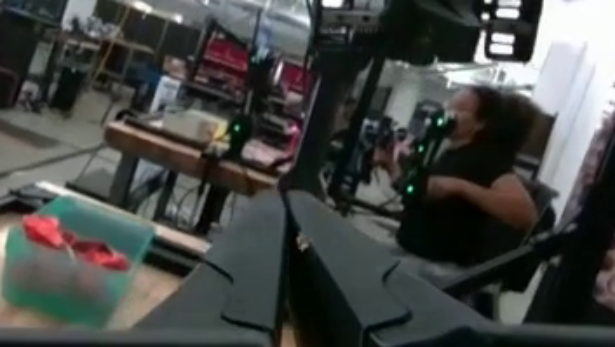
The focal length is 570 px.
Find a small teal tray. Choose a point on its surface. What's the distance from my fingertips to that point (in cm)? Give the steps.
Where the fingertips would meet: at (289, 220), depth: about 11.0 cm
Small teal tray: at (53, 283), depth: about 54.4 cm
Ahead = object depth - fingertip depth = 54.4 - 11.0 = 43.4 cm
Right of the fingertips: about -18.8 cm
Down from the fingertips: about 13.7 cm
Distance = sqrt(ahead^2 + right^2 + down^2) = sqrt(43.4^2 + (-18.8)^2 + 13.7^2) = 49.2 cm
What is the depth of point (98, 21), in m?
5.659
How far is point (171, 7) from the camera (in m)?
5.687
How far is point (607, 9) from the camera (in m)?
4.530
